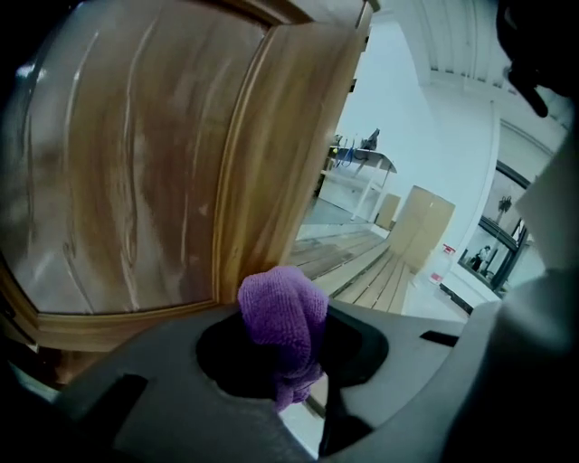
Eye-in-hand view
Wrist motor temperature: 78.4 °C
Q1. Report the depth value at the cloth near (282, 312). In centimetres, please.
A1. Approximately 6.2 cm

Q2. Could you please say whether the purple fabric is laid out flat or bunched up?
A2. Bunched up

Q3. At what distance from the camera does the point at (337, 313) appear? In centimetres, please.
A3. Approximately 6.7 cm

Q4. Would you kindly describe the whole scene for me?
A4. A purple cloth is at the gripper, close to a large brown wooden panel with a frame. Behind it is a bright room with white walls, a white table with items on it, wooden planks and a large brown board. There are dark-framed windows on the right.

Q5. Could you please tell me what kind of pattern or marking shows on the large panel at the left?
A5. Streaks running down it

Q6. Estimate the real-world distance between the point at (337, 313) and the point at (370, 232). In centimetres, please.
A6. Approximately 181.2 cm

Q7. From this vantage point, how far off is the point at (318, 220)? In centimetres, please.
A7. Approximately 96.9 cm

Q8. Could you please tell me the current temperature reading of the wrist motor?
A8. 78.4 °C

